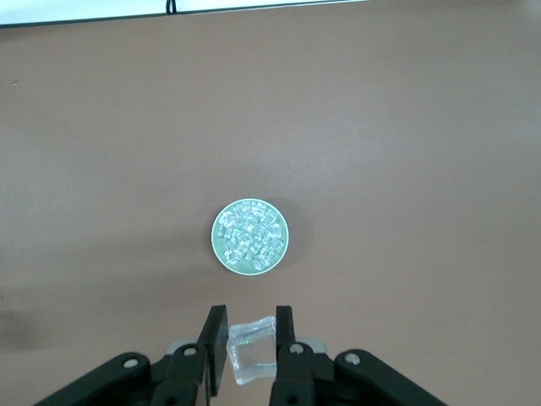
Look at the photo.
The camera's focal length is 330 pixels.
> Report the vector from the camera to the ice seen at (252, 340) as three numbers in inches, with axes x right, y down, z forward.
(-0.4, 2.7, 6.4)
